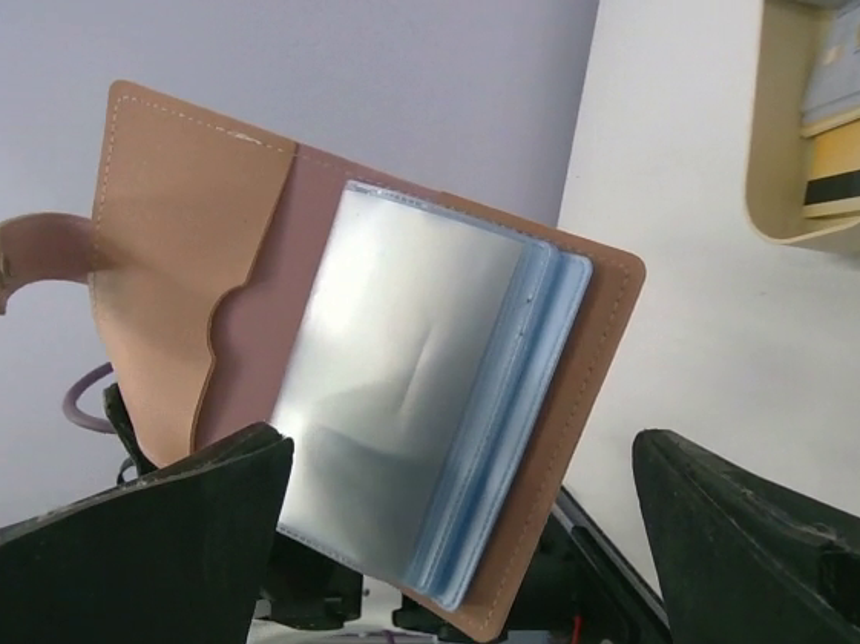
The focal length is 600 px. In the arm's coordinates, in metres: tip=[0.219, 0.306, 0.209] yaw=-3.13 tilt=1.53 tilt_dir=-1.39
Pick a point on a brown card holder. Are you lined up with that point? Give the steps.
Brown card holder: pixel (213, 215)
Where the gripper would land if it went straight down: (459, 438)
Gap right in the image: about -0.002 m
Gap up in the image: about 0.059 m
Image right, in the arm's axes = (cos(yaw), sin(yaw)) = (cos(-3.13), sin(-3.13)) = (-1.000, -0.012)
Image up, in the arm's axes = (-sin(yaw), cos(yaw)) = (0.012, -1.000)
Move = gap right * image right + gap up * image up = -0.002 * (-1.000, -0.012) + 0.059 * (0.012, -1.000) = (0.003, -0.059) m
Target = tip + move = (0.219, 0.306) + (0.003, -0.059) = (0.222, 0.247) m
Distance to move = sqrt(0.003^2 + (-0.059)^2) = 0.059 m
Lined up (within 0.02 m)? 0.059 >= 0.02, so no
